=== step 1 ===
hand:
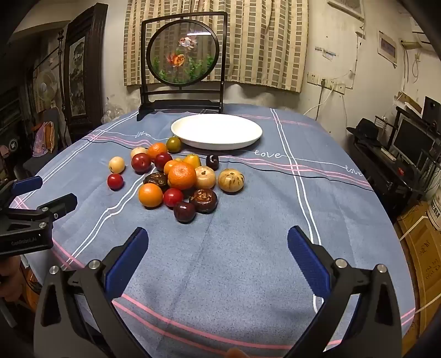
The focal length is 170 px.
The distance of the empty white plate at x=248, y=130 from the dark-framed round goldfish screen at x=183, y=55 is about 40.4 cm.
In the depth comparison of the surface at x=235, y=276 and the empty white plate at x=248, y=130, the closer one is the surface at x=235, y=276.
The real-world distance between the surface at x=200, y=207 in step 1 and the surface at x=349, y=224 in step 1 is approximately 25.3 cm.
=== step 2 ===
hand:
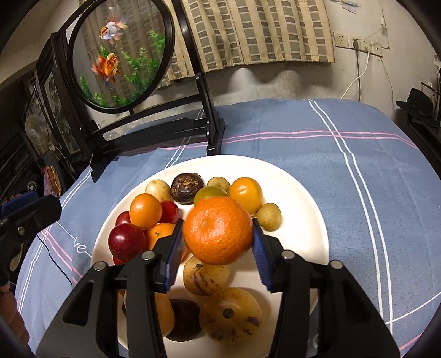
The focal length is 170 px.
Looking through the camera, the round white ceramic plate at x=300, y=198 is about 15.2 cm away.
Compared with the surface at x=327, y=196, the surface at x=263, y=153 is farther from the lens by 8.5 cm.
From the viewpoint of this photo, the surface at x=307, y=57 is 52.4 cm away.
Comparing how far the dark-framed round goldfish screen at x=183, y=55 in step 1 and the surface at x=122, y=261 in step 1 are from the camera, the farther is the dark-framed round goldfish screen at x=183, y=55 in step 1.
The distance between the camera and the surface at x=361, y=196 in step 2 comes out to 14.6 cm.
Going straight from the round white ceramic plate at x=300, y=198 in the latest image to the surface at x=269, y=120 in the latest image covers 22.3 cm.
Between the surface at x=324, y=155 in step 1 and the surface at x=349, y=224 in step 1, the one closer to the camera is the surface at x=349, y=224 in step 1.
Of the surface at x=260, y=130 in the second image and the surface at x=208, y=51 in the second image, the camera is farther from the surface at x=208, y=51 in the second image.
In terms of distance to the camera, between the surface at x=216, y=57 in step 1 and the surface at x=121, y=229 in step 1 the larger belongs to the surface at x=216, y=57 in step 1.
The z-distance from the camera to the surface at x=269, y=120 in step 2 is 32.3 cm.
